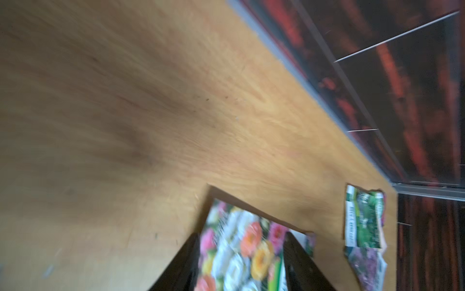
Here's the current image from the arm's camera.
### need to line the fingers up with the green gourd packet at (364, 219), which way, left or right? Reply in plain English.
The green gourd packet at (364, 219)? right.

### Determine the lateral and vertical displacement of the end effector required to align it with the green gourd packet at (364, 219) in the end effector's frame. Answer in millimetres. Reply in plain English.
You'd move 307 millimetres to the right and 236 millimetres down.

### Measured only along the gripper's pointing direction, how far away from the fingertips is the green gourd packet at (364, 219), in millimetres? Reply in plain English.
218 millimetres in the pointing direction.

